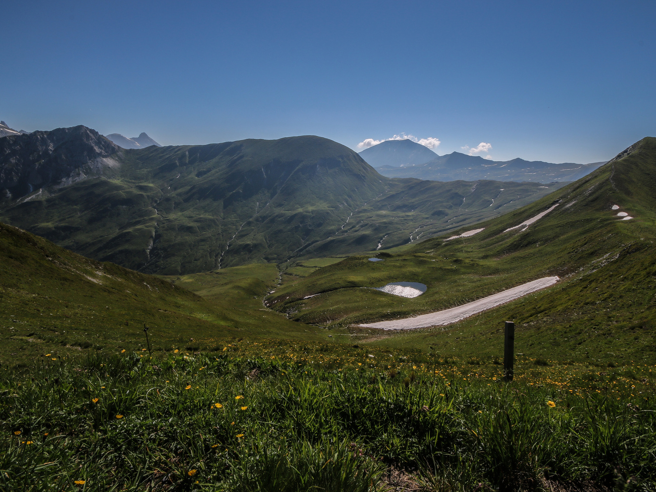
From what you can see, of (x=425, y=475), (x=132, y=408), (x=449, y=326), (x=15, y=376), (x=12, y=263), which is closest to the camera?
(x=425, y=475)

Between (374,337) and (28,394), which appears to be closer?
(28,394)

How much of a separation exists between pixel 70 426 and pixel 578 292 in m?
51.1

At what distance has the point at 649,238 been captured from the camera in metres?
61.3

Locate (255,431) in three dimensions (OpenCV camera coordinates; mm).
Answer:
(-1058, 2741, 4706)

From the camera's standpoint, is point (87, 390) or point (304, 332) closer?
point (87, 390)

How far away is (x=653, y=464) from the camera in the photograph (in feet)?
13.1

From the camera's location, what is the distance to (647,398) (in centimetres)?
626

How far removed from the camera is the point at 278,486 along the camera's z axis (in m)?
3.34

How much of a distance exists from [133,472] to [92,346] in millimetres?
20997

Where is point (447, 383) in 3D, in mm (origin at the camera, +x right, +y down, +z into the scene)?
(3257, 3758, 8423)

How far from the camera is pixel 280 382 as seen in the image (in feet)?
22.4

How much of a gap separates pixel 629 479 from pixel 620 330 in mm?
31605

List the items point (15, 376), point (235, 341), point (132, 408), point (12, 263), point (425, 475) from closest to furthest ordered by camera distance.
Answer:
point (425, 475), point (132, 408), point (15, 376), point (235, 341), point (12, 263)

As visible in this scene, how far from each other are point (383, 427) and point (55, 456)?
440 cm

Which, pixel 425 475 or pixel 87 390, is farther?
pixel 87 390

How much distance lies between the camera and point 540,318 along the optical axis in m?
37.4

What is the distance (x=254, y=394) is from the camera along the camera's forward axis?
19.5 ft

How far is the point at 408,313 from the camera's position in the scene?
66993mm

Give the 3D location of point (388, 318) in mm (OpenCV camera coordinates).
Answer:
(13118, 15687, 67065)

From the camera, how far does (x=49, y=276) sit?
39998 millimetres

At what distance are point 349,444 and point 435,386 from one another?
2.28 metres

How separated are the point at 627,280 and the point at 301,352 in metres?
39.2
